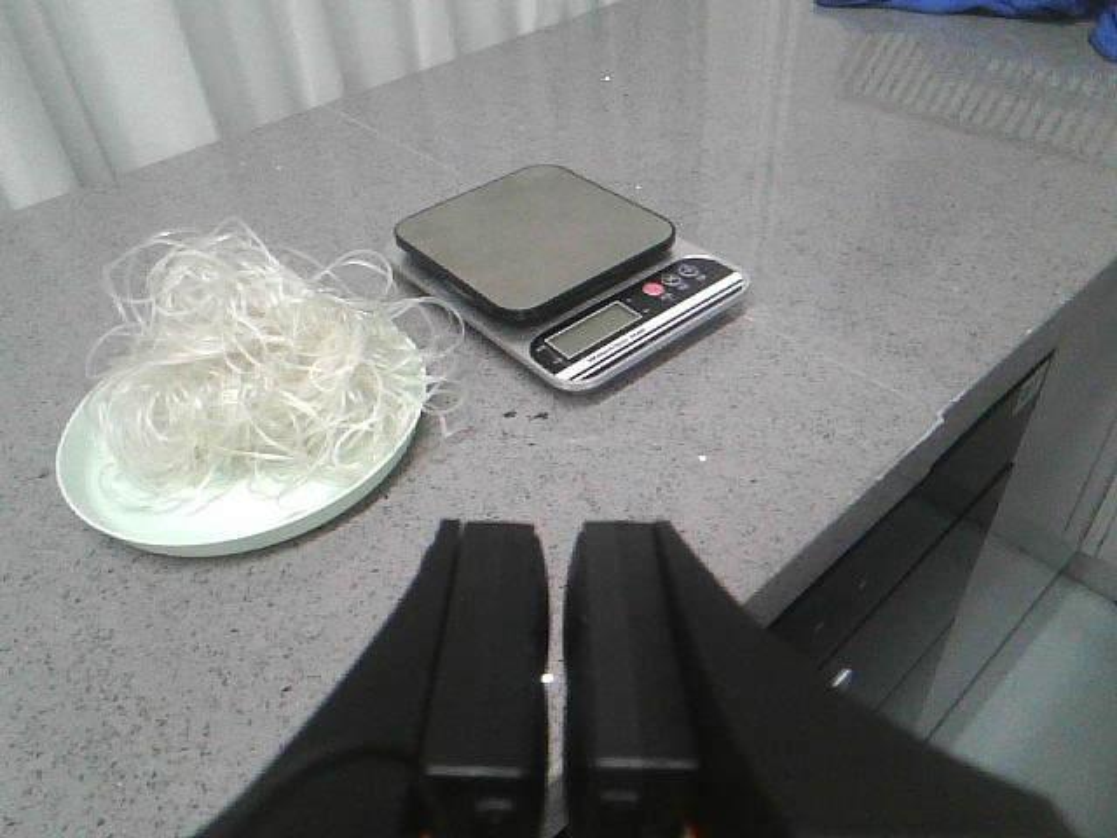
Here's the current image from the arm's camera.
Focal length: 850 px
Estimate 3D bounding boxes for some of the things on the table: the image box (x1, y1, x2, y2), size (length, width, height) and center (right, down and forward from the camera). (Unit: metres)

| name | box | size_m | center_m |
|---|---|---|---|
| light green plate | [56, 391, 421, 557] | [0.181, 0.083, 0.021] | [-0.163, 0.035, 0.413] |

